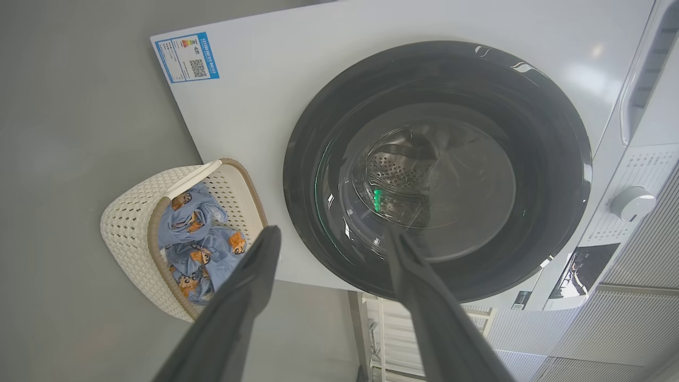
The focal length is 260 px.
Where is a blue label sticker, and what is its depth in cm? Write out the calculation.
Position in the image: (184, 51)
Edge pixels: (182, 36), (191, 80)
Apparent size = sqrt((191 - 182)^2 + (80 - 36)^2) = 45 px
Physical size: about 6.5 cm
Depth = focal length * physical size / apparent size = 260 * 6.5 / 45 = 37.6 cm
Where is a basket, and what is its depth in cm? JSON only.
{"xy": [130, 218], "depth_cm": 34.9}
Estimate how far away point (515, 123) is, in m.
0.336
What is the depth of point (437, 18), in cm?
30.6
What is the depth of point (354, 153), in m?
0.443
